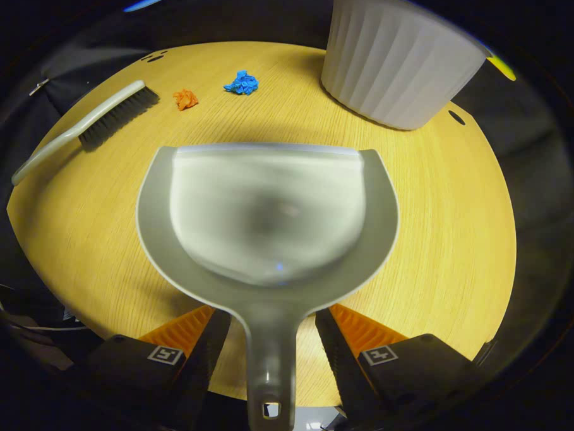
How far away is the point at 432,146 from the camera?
239mm

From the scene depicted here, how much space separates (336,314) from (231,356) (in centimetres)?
10.5

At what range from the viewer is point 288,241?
16.0 centimetres

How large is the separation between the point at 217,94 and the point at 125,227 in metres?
0.228

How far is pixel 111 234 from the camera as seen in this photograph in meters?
0.151

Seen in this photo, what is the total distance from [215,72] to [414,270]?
42.9 cm

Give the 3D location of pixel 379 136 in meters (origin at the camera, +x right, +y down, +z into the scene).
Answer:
(0.122, -0.117, 0.226)

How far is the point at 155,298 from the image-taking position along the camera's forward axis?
0.140m

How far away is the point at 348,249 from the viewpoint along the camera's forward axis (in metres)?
0.158

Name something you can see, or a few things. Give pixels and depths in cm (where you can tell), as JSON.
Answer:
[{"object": "desktop", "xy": [437, 238], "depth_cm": 18.8}, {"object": "broom", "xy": [89, 127]}, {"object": "ribbed bin", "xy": [396, 61]}, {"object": "crumpled orange scrap", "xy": [185, 99], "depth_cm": 20.2}, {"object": "pale grey plastic dustpan", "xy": [266, 219], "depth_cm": 16.3}, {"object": "crumpled blue scrap", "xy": [242, 83], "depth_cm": 20.9}]

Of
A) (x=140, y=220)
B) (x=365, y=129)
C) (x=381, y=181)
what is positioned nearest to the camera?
(x=140, y=220)

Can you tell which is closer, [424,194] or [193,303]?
[193,303]

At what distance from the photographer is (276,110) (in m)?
0.220

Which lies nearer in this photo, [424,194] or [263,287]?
[263,287]

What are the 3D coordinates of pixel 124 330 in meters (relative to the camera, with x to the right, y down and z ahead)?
(-0.163, 0.134, 0.121)

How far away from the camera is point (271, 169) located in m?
0.169

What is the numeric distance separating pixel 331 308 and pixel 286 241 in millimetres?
69

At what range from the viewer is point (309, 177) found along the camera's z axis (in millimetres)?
171
